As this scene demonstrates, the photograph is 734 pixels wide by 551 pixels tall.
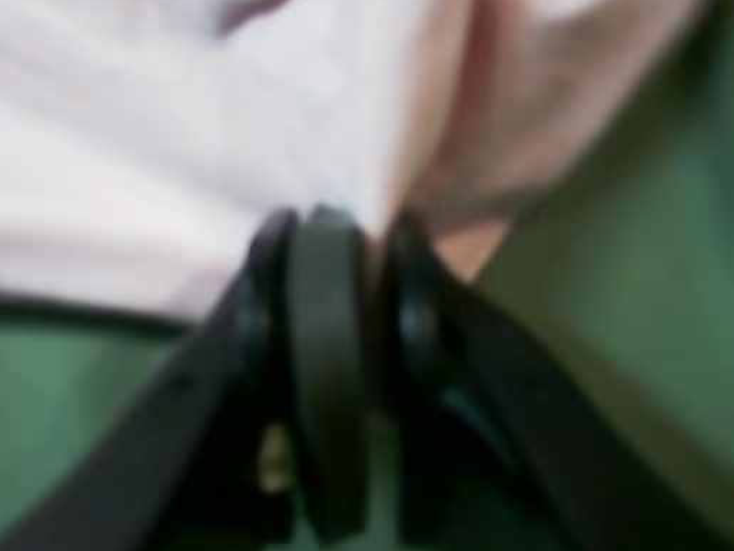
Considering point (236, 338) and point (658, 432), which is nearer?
point (236, 338)

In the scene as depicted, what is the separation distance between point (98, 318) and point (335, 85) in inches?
1.86

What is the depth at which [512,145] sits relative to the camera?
0.11 m

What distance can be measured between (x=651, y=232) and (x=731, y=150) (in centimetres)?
1.6

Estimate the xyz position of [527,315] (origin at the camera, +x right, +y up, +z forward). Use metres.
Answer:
(0.024, -0.006, 0.117)

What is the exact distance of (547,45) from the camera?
0.10m

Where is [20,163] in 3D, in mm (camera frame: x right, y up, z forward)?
(-49, 16, 112)

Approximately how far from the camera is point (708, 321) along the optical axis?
115 millimetres

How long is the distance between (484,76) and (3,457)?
0.310ft

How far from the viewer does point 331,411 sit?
92 millimetres

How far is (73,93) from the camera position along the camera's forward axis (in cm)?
11.2

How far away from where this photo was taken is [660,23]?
0.357 feet

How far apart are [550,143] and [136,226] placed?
0.06 metres

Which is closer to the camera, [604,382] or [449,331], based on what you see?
[449,331]

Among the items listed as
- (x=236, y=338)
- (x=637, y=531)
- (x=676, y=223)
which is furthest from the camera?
(x=676, y=223)

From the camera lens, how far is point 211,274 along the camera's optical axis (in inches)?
4.37

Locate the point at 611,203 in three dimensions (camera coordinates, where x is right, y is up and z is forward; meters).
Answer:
(0.035, 0.010, 0.115)

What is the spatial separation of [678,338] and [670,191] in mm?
22

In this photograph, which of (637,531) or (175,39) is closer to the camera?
(637,531)

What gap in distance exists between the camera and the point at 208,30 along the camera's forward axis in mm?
110

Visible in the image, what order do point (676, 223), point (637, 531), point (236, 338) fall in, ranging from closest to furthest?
1. point (637, 531)
2. point (236, 338)
3. point (676, 223)

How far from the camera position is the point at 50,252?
111 mm

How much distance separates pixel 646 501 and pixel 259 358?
0.04 metres
